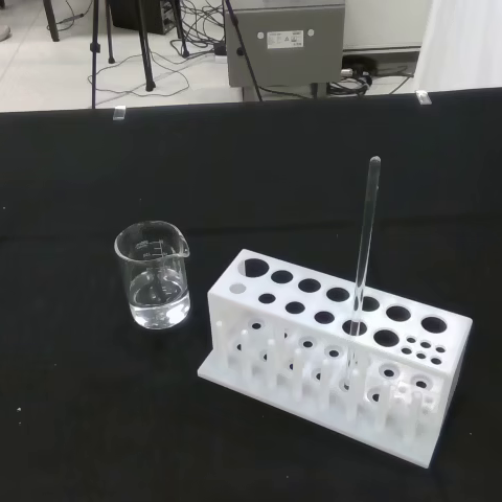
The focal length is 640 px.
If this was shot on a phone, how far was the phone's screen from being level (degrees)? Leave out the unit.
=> 50
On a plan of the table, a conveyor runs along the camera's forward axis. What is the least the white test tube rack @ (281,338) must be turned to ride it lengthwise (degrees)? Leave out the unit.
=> 59
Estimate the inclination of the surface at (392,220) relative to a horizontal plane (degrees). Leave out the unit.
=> 0
